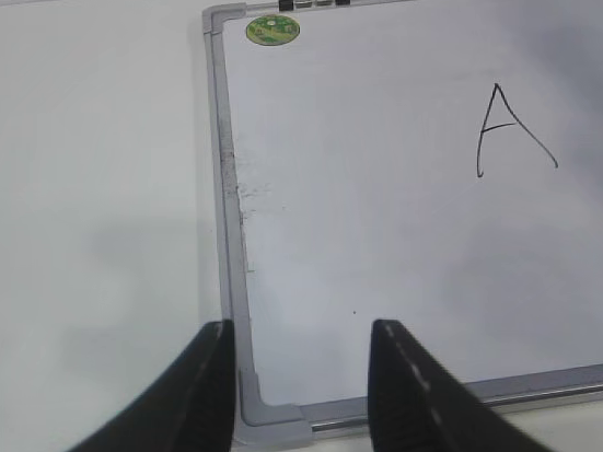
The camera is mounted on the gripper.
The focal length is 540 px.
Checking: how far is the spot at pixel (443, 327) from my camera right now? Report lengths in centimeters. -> The depth is 33.5 cm.
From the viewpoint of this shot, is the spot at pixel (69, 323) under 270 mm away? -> no
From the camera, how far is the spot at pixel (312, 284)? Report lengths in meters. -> The spot at pixel (312, 284) sits about 0.355 m away.
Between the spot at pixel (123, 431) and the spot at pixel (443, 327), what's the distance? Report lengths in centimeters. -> Just about 28.4 cm.
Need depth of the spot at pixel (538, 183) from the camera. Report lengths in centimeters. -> Looks like 40.6 cm.
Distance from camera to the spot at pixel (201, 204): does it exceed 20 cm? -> yes
